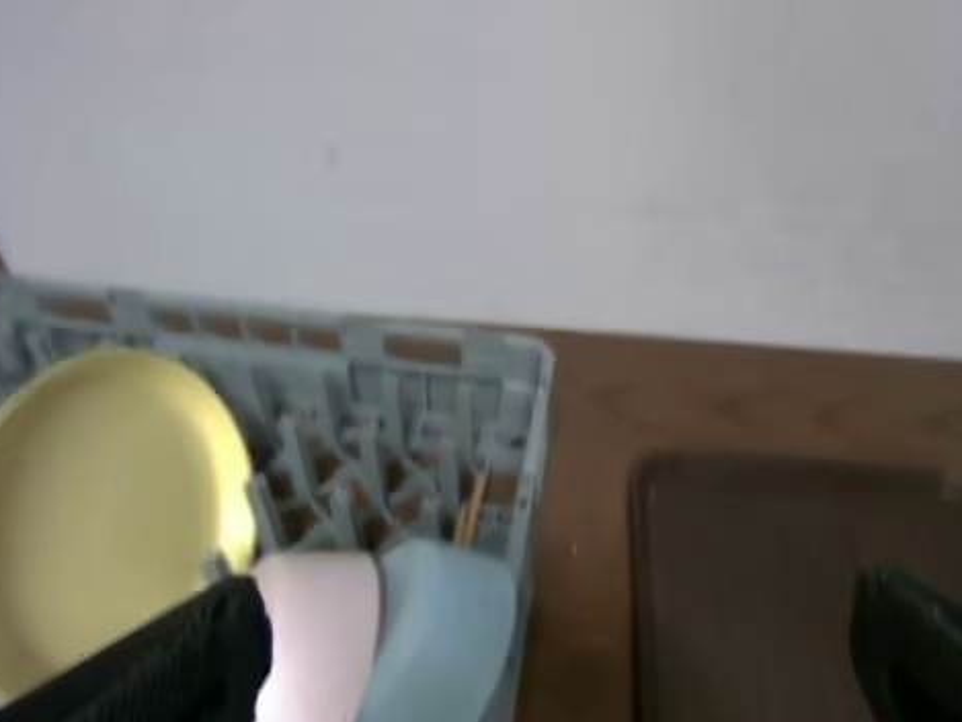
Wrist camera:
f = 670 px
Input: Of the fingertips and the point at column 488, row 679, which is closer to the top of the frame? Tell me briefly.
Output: The fingertips are nearer the top of the frame than the point at column 488, row 679.
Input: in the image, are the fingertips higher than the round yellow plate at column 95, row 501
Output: No.
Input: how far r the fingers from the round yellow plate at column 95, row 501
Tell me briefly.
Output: About 14.0 in.
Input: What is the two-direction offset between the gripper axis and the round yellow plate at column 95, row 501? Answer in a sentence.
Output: You'd move 9.6 in left and 5.8 in down.
